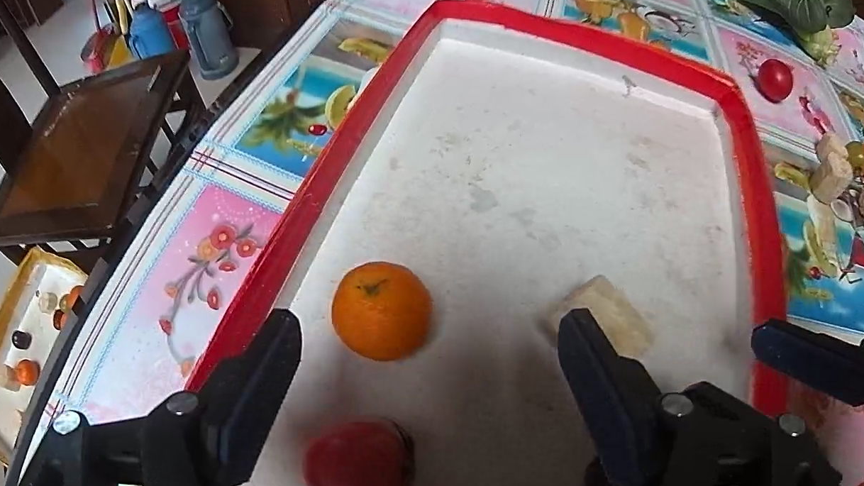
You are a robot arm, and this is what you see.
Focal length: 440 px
- Given the orange and the red tomato-like fruit, return the one farther from the camera.
= orange
- Check whether the width of the orange is under 8.4 cm. Reply YES or NO.
= YES
